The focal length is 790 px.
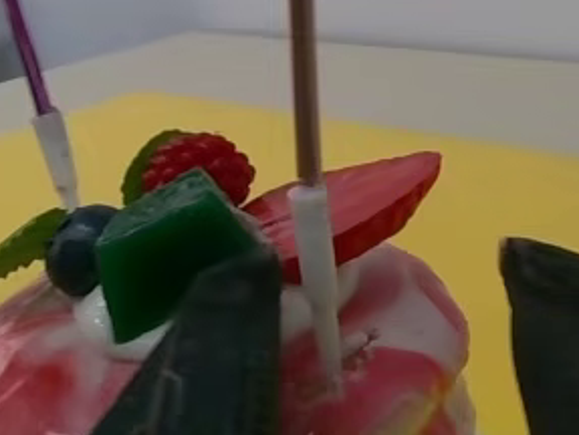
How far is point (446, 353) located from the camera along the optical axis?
0.383ft

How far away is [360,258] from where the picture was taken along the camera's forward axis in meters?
0.126

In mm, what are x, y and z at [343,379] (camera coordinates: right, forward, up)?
(7, 108, -22)

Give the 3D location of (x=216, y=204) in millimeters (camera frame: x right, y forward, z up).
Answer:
(-10, 110, 2)

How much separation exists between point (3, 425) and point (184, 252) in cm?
3.6

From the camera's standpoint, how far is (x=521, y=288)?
92 millimetres

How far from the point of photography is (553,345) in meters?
0.081

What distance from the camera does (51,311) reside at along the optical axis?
0.415 feet

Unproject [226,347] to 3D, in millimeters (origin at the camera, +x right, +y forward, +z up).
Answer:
(-6, 74, -12)

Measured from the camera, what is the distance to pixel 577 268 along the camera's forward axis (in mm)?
87

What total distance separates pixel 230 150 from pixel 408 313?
1.64 inches

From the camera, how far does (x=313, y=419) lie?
10.4 centimetres

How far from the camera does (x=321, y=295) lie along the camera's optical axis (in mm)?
105

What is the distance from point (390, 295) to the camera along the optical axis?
12.1 cm
